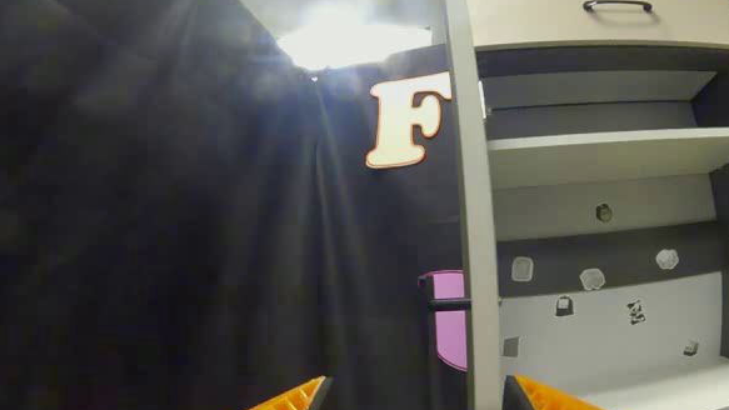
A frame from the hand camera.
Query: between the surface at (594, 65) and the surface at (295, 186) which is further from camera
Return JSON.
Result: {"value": "surface at (295, 186)"}
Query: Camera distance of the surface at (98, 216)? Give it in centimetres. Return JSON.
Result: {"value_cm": 49.9}
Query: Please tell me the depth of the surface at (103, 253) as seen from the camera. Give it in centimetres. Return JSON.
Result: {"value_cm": 49.9}
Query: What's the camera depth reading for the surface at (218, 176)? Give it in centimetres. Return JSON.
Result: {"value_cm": 77.7}
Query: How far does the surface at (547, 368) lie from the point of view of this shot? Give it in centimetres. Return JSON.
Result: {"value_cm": 69.5}
